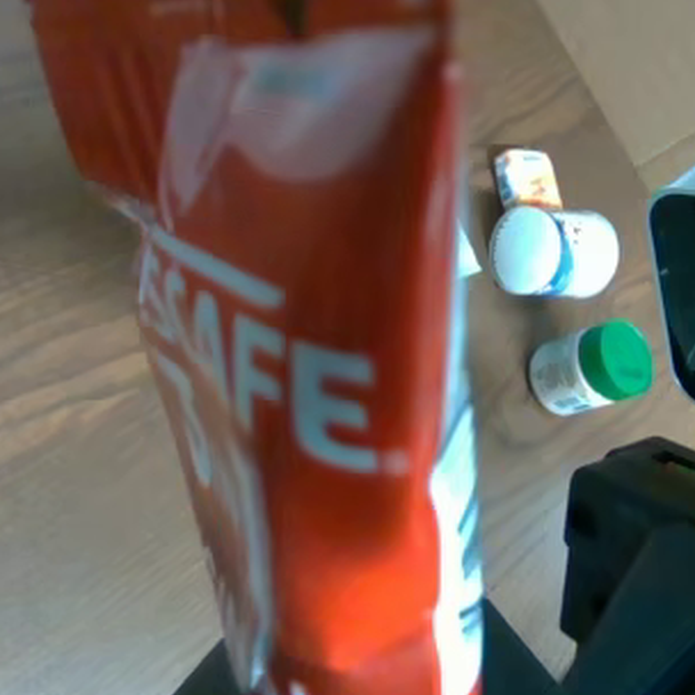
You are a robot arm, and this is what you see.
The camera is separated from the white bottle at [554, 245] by 0.621 m.
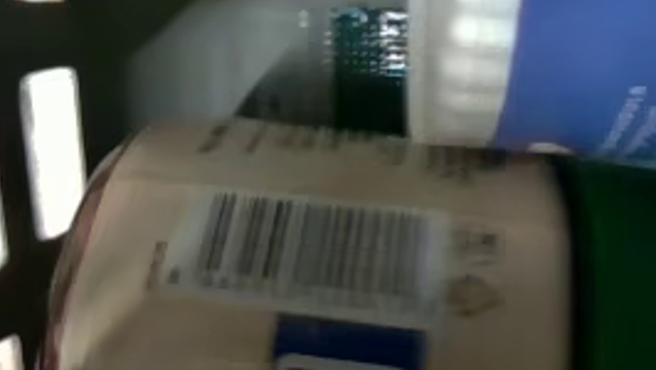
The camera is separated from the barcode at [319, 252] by 0.093 m.
